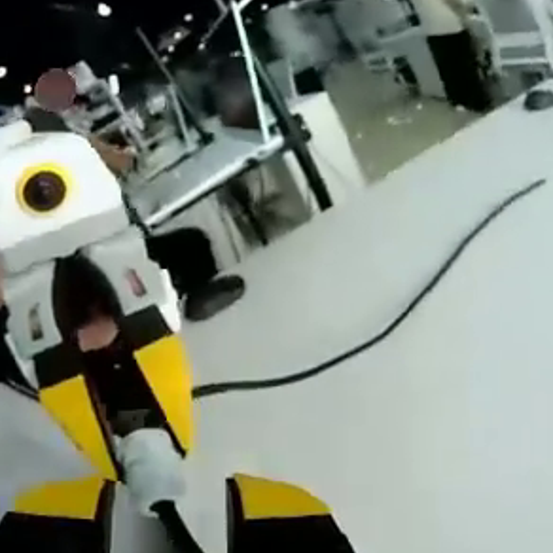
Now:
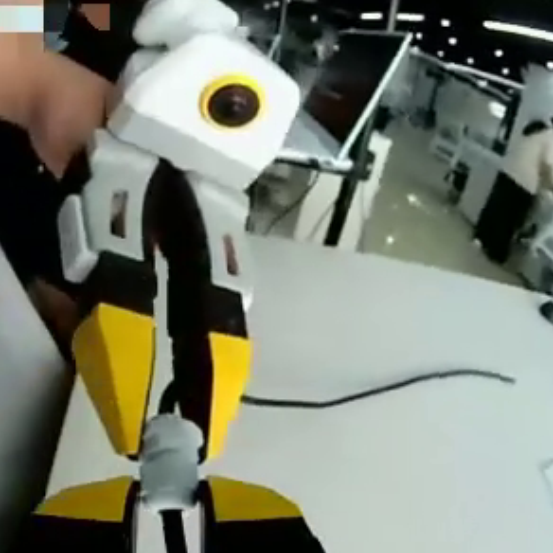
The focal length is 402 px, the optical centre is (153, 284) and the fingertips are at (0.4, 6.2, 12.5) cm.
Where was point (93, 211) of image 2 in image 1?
[18, 335]
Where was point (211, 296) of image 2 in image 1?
[128, 325]
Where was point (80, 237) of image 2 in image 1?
[18, 359]
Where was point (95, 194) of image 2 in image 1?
[16, 323]
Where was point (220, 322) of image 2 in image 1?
[143, 338]
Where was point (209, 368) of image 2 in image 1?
[144, 378]
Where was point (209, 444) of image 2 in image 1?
[179, 439]
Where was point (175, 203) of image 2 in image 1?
[83, 279]
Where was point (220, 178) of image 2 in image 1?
[96, 236]
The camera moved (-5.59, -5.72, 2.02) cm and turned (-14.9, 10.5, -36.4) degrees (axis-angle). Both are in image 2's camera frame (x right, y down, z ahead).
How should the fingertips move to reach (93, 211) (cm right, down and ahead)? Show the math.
Match in image 1: (18, 335)
Lens distortion: small
With the camera's turn undone = (18, 335) rotated by (14.9, -10.5, 36.4) degrees = (-41, 111)
Parallax in x = -41 - 93 = -134 px
Pixels from centre = -41 - 153 = -194 px
Depth = (focal length × move right - pixels from centre × move ahead) / parallax = (402 × (-5.59) - (-194) × 2.02) / (-134) = (-2247.18 - (-391.88)) / (-134) = -1855.3 / (-134) = 13.8 cm
Right of the camera = (x - centre x) × depth / focal length = (93 - 153) × 13.8 / 402 = -2.1 cm
Down from the camera = (y - centre y) × depth / focal length = (211 - 284) × 13.8 / 402 = -2.5 cm
Offset = (right, down, depth) - fingertips = (-2.1, -2.5, 13.8) - (0.4, 6.2, 12.5) = (-2.5, -8.7, 1.3) cm
Would closing now pinch that exact spot? no
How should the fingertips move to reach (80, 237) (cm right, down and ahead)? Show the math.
Match in image 1: (18, 359)
Lens distortion: small
With the camera's turn undone = (18, 359) rotated by (14.9, -10.5, 36.4) degrees = (-55, 133)
Parallax in x = -55 - 80 = -135 px
Pixels from centre = -55 - 153 = -208 px
Depth = (focal length × move right - pixels from centre × move ahead) / parallax = (402 × (-5.59) - (-208) × 2.02) / (-135) = (-2247.18 - (-420.16)) / (-135) = -1827.02 / (-135) = 13.5 cm
Right of the camera = (x - centre x) × depth / focal length = (80 - 153) × 13.5 / 402 = -2.5 cm
Down from the camera = (y - centre y) × depth / focal length = (237 - 284) × 13.5 / 402 = -1.6 cm
Offset = (right, down, depth) - fingertips = (-2.5, -1.6, 13.5) - (0.4, 6.2, 12.5) = (-2.9, -7.8, 1.0) cm
Would closing now pinch that exact spot? no
